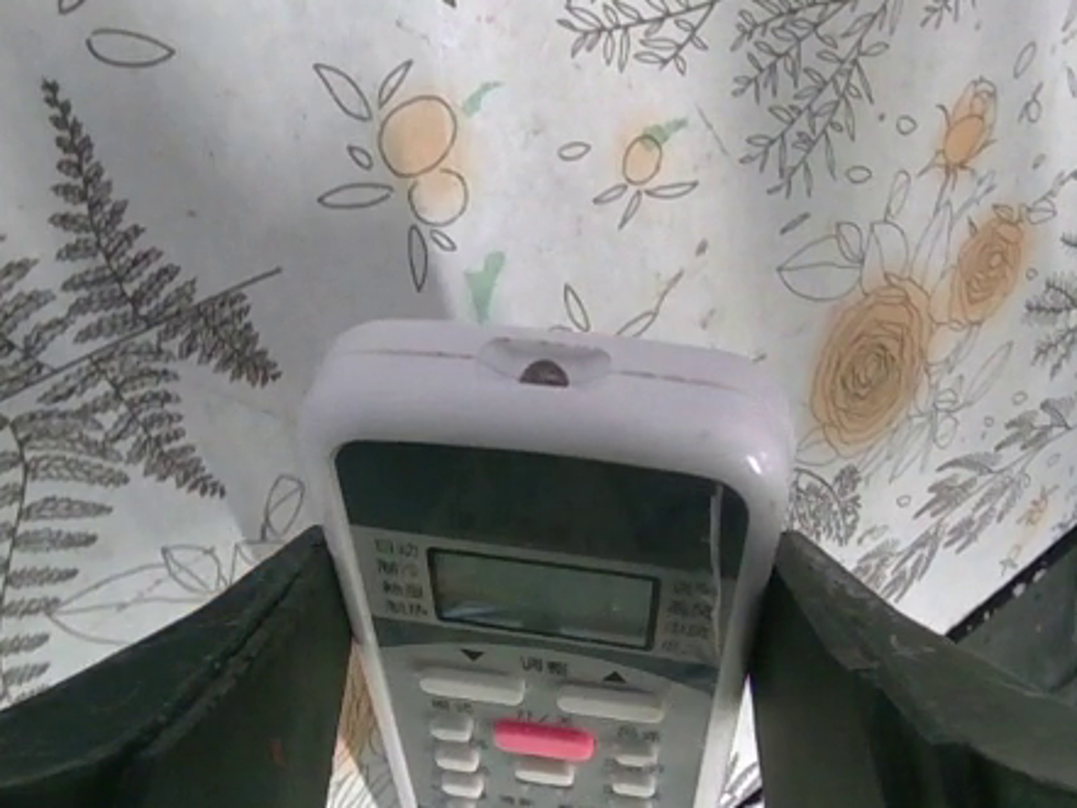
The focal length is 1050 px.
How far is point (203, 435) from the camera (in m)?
0.15
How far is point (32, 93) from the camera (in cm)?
12.3
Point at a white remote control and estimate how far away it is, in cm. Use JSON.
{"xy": [548, 469], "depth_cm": 10.8}
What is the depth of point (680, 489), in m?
0.11
